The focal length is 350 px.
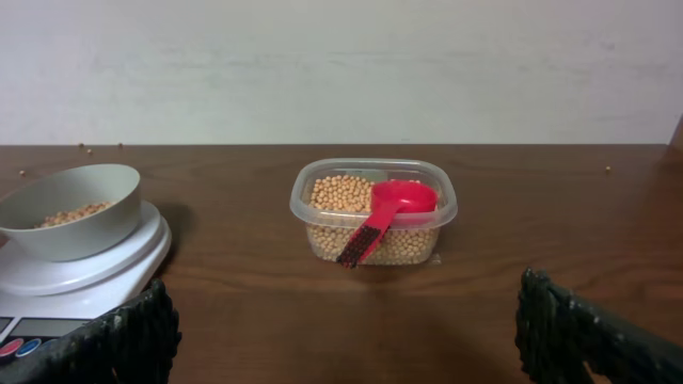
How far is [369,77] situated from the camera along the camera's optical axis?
1.877 feet

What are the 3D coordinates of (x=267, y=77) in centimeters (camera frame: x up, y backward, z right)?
(18.7, -57.3, -11.7)

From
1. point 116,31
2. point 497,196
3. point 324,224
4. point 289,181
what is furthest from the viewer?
point 116,31

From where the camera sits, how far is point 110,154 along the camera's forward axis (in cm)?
61.3

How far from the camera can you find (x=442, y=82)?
576 mm

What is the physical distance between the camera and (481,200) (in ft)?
1.476

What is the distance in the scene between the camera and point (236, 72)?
570 millimetres

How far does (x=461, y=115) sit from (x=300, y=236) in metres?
0.378

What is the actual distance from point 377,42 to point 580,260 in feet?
1.337

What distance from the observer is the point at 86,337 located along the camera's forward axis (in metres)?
0.067

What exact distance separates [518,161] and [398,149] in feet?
0.631

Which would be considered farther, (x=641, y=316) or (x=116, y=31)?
(x=116, y=31)

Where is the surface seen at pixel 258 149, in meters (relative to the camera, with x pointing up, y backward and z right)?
(0.071, -0.609, -0.139)

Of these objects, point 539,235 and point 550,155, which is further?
point 550,155

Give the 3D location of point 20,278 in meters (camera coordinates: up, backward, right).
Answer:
(-0.076, -0.295, -0.272)

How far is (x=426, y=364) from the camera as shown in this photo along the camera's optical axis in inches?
10.20

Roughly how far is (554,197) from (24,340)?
1.857 feet

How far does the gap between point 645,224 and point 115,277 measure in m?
0.564

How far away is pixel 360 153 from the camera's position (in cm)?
59.1

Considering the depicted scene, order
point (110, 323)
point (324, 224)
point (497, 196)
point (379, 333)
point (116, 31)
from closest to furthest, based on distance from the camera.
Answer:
point (110, 323) < point (379, 333) < point (324, 224) < point (497, 196) < point (116, 31)

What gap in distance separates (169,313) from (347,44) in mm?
534

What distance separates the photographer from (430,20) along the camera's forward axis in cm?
53.0

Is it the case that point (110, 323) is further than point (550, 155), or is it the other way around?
point (550, 155)
